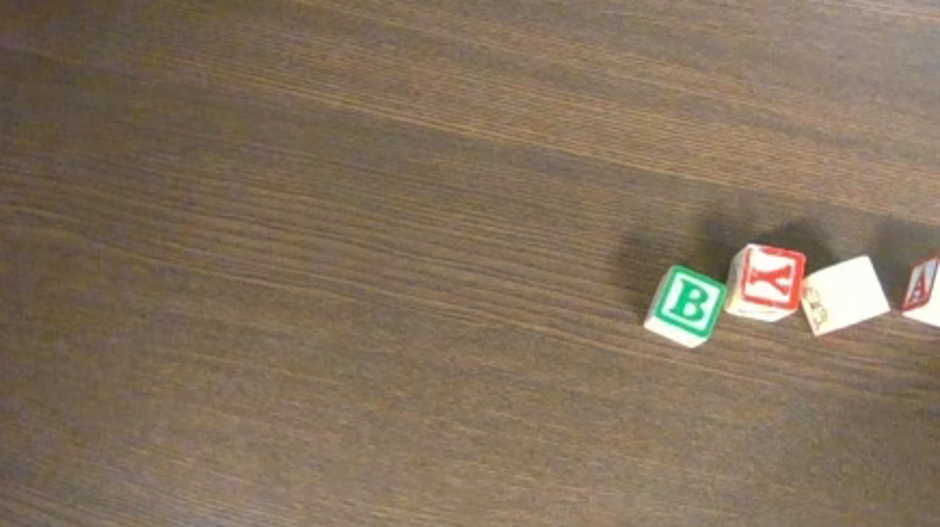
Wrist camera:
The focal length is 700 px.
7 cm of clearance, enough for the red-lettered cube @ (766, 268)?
Yes.

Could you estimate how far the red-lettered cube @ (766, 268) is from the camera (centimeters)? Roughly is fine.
35

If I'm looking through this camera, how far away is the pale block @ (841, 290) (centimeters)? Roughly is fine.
35

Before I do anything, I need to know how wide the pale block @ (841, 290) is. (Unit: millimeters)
38

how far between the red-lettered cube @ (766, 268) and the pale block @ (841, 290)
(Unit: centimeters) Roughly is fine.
4

